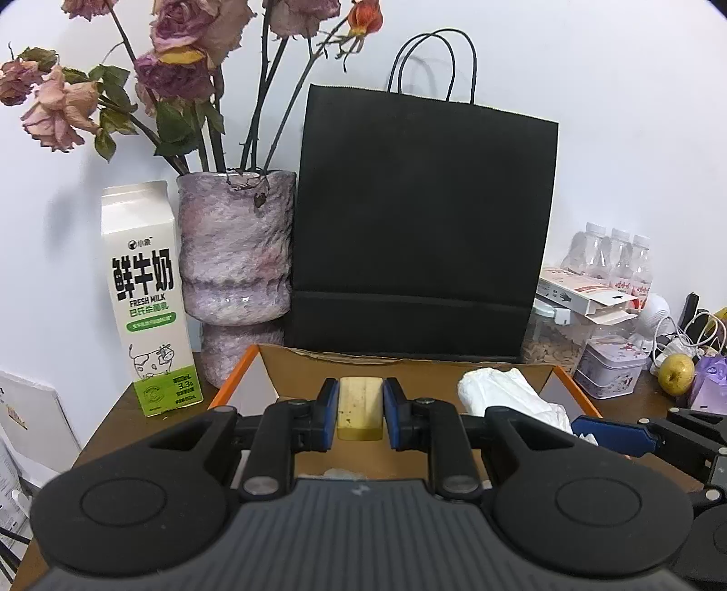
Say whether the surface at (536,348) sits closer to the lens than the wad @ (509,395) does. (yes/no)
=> no
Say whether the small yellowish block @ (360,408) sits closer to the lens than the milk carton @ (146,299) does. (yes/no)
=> yes
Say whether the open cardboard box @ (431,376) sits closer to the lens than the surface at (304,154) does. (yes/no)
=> no
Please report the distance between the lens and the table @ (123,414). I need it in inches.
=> about 11.4 inches
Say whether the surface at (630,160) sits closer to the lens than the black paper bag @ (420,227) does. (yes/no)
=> no
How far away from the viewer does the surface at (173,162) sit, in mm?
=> about 265 millimeters
